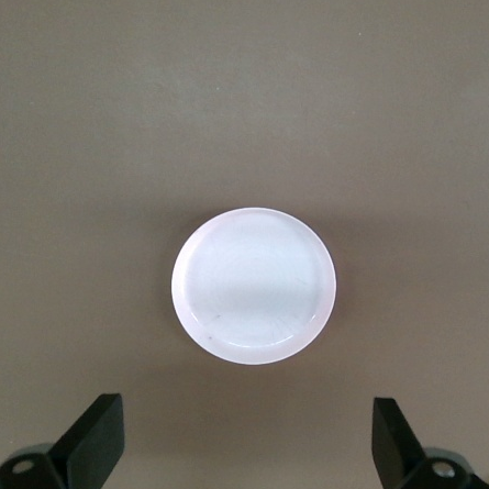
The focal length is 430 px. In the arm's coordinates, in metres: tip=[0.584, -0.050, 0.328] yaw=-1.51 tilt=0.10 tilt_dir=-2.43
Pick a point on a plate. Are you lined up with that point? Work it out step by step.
Plate: at (253, 275)
Spot straight below the gripper: (249, 248)
Offset right in the picture ≈ 0.004 m
Offset up in the picture ≈ -0.031 m
Picture right, in the arm's axes = (cos(yaw), sin(yaw)) = (cos(-1.51), sin(-1.51)) = (0.061, -0.998)
Picture up, in the arm's axes = (-sin(yaw), cos(yaw)) = (0.998, 0.061)
Move = offset right · picture right + offset up · picture up = 0.004 · (0.061, -0.998) + (-0.031) · (0.998, 0.061) = (-0.031, -0.006) m
New position = tip + move = (0.584, -0.050) + (-0.031, -0.006) = (0.553, -0.056) m
Length of the move = √((-0.031)² + (-0.006)²) = 0.032 m
Lined up (within 0.02 m)? 0.032 ≥ 0.02, so no
